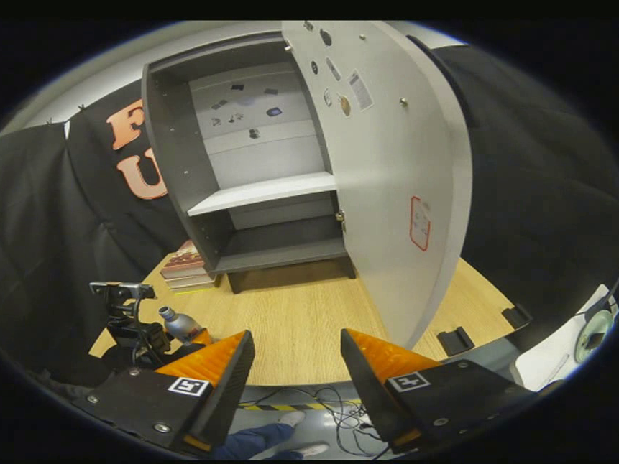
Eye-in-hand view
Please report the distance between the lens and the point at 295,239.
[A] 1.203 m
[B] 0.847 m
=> [B] 0.847 m
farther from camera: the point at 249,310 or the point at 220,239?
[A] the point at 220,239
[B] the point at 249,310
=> [A] the point at 220,239
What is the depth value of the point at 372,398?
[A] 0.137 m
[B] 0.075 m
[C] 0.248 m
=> [B] 0.075 m
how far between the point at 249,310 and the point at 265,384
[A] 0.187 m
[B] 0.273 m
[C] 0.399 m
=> [B] 0.273 m
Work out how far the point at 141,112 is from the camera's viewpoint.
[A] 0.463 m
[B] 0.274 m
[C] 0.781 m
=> [C] 0.781 m
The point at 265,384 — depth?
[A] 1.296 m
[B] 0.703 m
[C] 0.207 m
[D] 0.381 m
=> [D] 0.381 m
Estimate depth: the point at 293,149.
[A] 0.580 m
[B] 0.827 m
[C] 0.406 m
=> [B] 0.827 m
